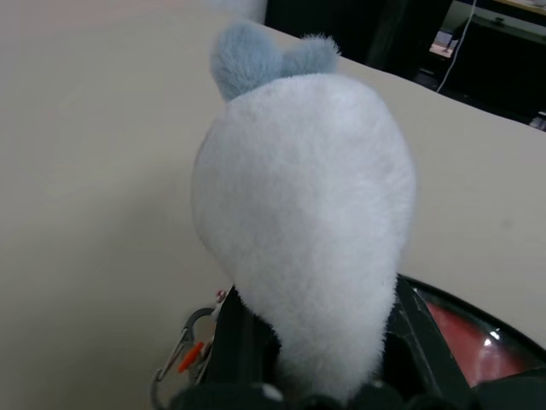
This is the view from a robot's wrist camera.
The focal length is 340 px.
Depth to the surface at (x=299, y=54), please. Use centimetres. 8.2
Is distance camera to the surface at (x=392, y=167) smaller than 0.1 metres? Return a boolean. true
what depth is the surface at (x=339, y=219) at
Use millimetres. 58
